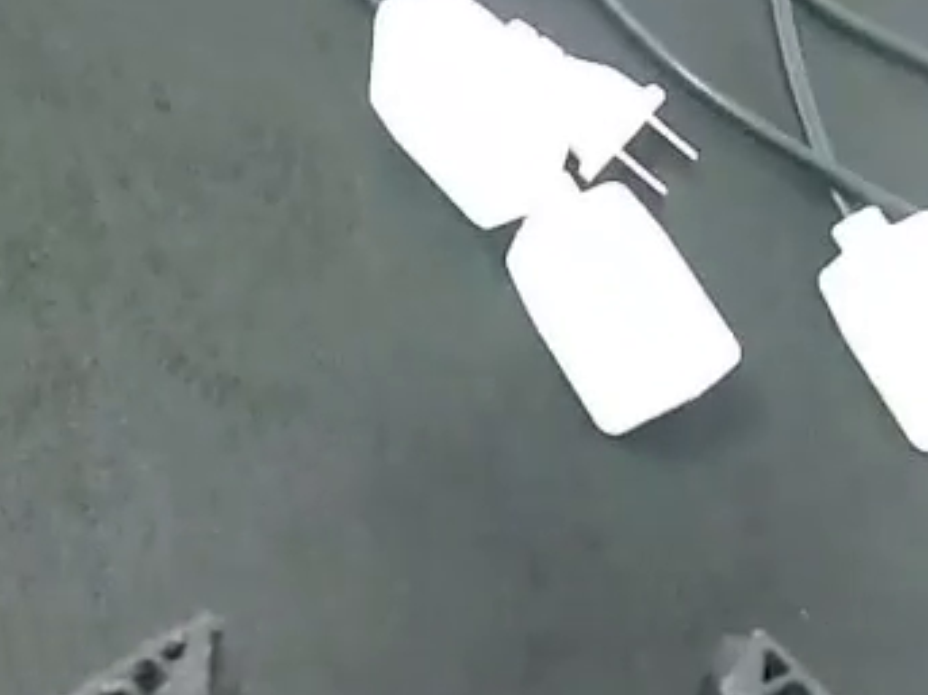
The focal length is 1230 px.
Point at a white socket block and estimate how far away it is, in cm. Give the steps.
Position in the image: (623, 306)
Edge pixels: (547, 201), (680, 405)
Span in pixels = sqrt((680 - 547)^2 + (405 - 201)^2) = 244 px
Real span ≈ 5.4 cm
Depth = focal length * real span / span in pixels = 1230 * 5.4 / 244 = 27.2 cm
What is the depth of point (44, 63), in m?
0.267
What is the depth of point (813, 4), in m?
0.309
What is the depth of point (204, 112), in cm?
27.1
